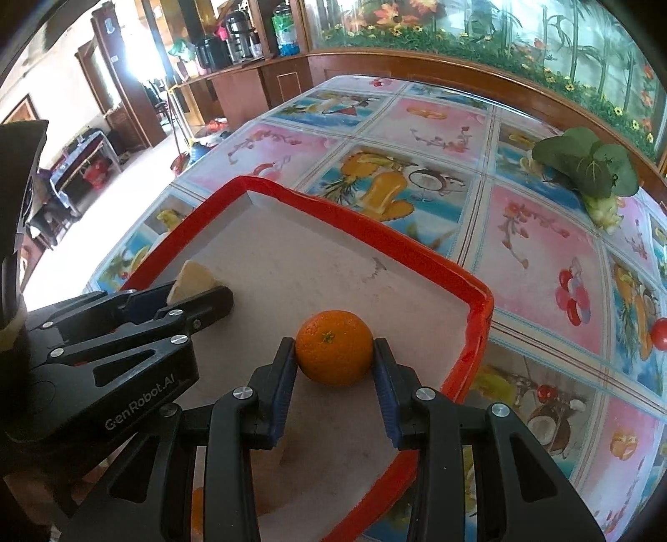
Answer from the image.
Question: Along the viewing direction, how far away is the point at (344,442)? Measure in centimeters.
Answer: 10.4 centimeters

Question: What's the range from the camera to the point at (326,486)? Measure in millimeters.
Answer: 92 millimeters

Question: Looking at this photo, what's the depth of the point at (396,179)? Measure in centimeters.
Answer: 20.0 centimeters

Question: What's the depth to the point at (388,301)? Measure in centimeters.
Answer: 14.1 centimeters

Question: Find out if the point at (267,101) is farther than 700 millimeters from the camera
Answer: yes

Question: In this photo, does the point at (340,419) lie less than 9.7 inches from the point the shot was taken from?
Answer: yes

